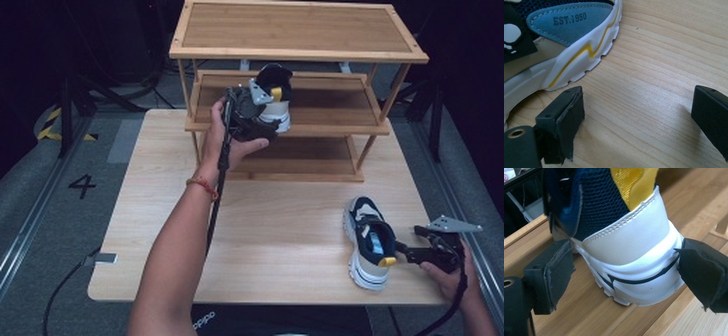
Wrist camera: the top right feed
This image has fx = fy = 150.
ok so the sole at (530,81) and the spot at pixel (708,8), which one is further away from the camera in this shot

The spot at pixel (708,8).

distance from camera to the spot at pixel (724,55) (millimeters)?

Approx. 126 millimeters.

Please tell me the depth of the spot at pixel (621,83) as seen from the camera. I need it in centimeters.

Approx. 12.0 centimeters.

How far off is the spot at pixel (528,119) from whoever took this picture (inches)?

Approx. 4.3 inches.

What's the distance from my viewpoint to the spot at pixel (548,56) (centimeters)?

Approx. 9.7 centimeters.

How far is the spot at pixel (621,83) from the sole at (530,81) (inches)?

Approx. 2.4 inches.

